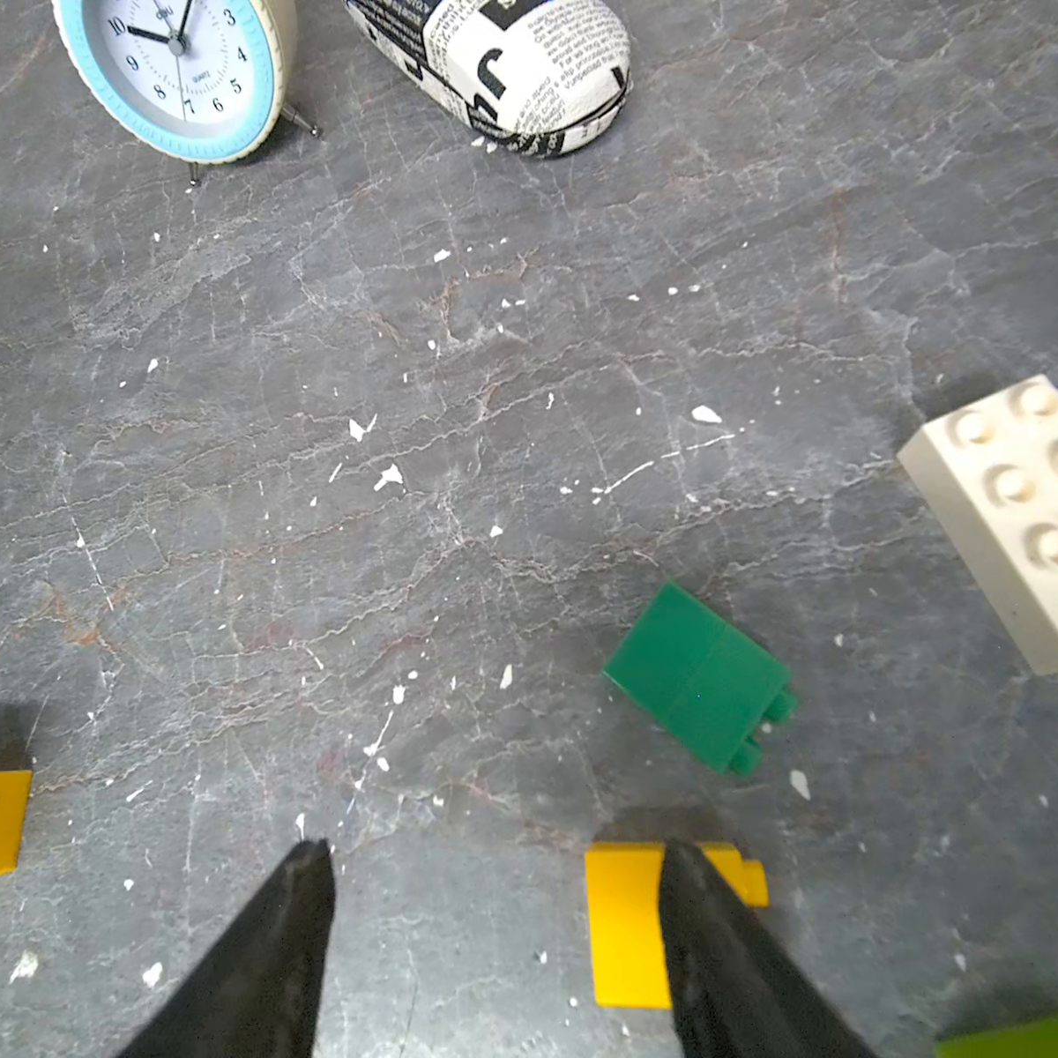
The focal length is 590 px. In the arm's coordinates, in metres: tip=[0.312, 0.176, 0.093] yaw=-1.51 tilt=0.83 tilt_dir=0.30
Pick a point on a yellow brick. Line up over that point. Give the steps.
Yellow brick: at (624, 926)
Going straight down, the gripper lands at: (575, 819)
Error right in the image ≈ 0.014 m
Error up in the image ≈ -0.022 m
Image right, in the arm's axes = (cos(yaw), sin(yaw)) = (cos(-1.51), sin(-1.51)) = (0.061, -0.998)
Image up, in the arm's axes = (-sin(yaw), cos(yaw)) = (0.998, 0.061)
Move = error right × image right + error up × image up = 0.014 × (0.061, -0.998) + (-0.022) × (0.998, 0.061) = (-0.021, -0.015) m
Target = tip + move = (0.312, 0.176) + (-0.021, -0.015) = (0.291, 0.161) m
Distance to move = √((-0.021)² + (-0.015)²) = 0.026 m
Lined up before the move (within 0.02 m)? 0.026 ≥ 0.02, so no
